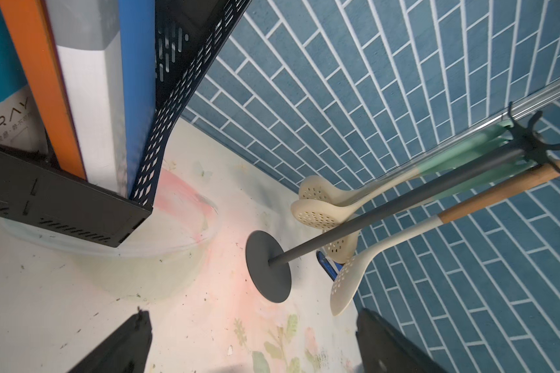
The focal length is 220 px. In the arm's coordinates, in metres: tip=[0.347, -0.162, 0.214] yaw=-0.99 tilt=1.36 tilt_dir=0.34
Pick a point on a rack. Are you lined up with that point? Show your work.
Rack: at (6, 182)
Going straight down, the gripper lands at: (83, 371)
Gap right in the picture ~ -0.120 m
Gap up in the picture ~ 0.093 m
Picture right, in the arm's axes = (cos(yaw), sin(yaw)) = (cos(-0.99), sin(-0.99)) = (0.549, -0.836)
Picture up, in the arm's axes = (-sin(yaw), cos(yaw)) = (0.836, 0.549)
Move = gap right * picture right + gap up * picture up = -0.120 * (0.549, -0.836) + 0.093 * (0.836, 0.549) = (0.012, 0.151) m
Goal = tip + move = (0.347, -0.162) + (0.012, 0.151) = (0.359, -0.011) m
Length of the move = sqrt(0.012**2 + 0.151**2) = 0.151 m
Lined up (within 0.02 m)? 0.151 >= 0.02, so no
